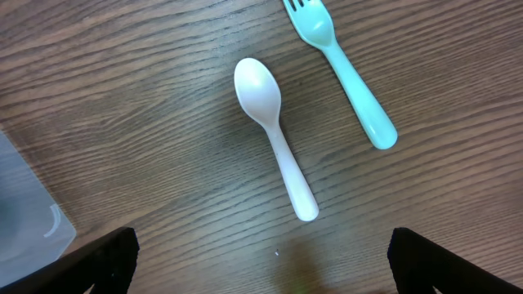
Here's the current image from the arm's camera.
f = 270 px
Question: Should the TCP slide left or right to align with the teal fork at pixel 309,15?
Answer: right

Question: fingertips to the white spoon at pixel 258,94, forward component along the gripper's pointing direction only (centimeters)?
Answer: 12.9 cm

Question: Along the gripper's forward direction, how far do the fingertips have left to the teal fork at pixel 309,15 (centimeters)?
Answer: 14.0 cm

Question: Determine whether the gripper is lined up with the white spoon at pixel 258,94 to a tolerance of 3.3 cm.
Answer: yes

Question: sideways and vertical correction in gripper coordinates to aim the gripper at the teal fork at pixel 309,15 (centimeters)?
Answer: right 3.5 cm, then up 7.7 cm

